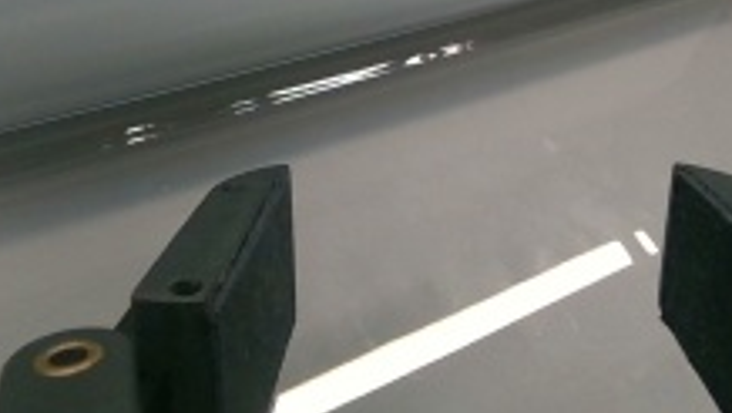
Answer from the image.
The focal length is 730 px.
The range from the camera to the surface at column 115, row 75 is 0.138 metres.
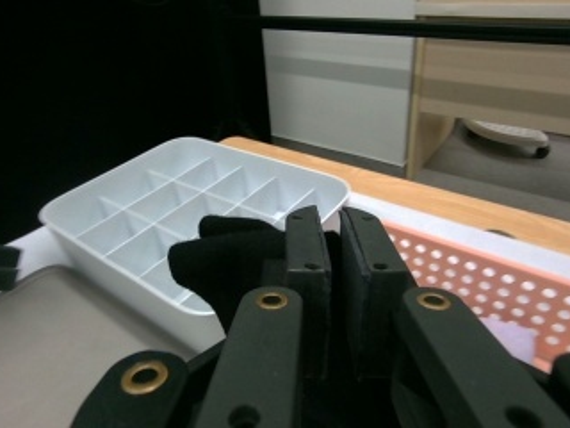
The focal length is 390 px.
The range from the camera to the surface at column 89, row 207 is 0.507 metres.
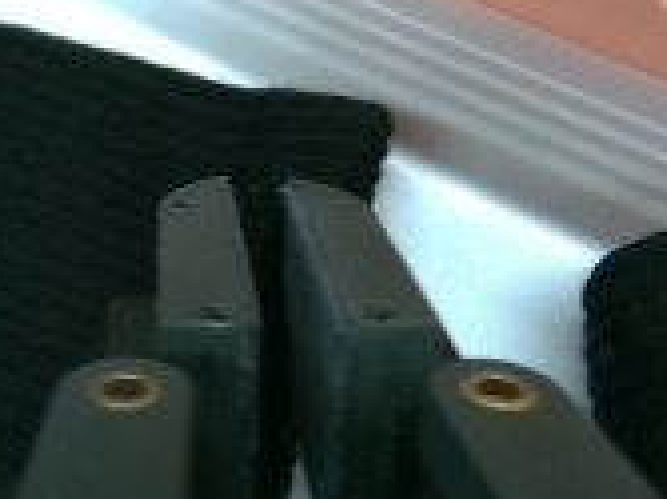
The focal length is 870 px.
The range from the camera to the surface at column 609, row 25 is 0.128 metres.
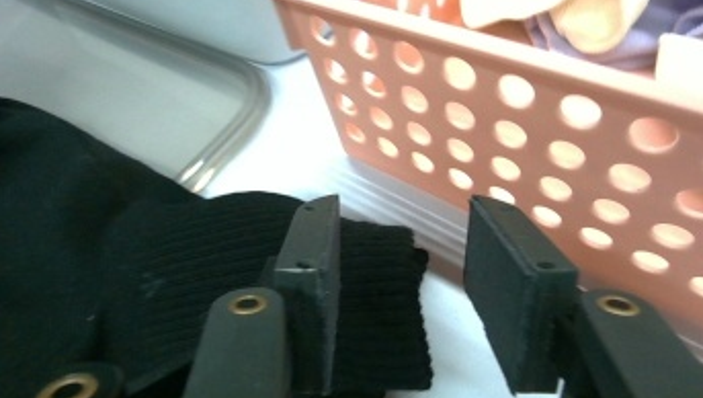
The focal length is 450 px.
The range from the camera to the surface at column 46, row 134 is 0.221 metres.
